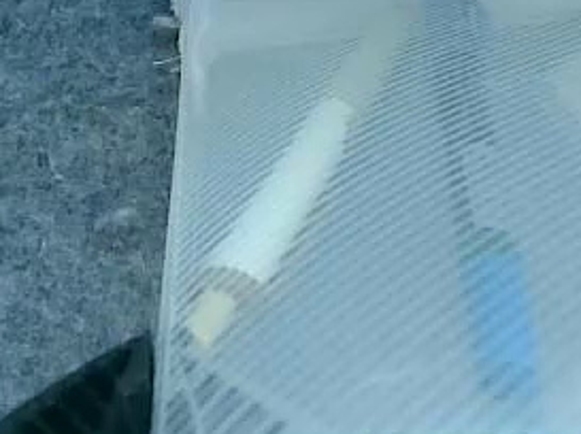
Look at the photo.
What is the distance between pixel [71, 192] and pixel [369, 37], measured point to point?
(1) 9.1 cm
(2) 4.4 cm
(1) 9.1 cm
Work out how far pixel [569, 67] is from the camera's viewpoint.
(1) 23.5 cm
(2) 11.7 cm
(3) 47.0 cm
(1) 23.5 cm
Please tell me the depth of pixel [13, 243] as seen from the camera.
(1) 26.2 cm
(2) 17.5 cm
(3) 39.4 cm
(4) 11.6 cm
(1) 26.2 cm
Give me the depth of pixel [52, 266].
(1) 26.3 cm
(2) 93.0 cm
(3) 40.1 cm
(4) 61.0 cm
(1) 26.3 cm
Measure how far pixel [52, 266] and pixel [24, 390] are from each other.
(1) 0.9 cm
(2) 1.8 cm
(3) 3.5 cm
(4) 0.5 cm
(3) 3.5 cm
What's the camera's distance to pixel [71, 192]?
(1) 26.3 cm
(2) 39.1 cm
(1) 26.3 cm
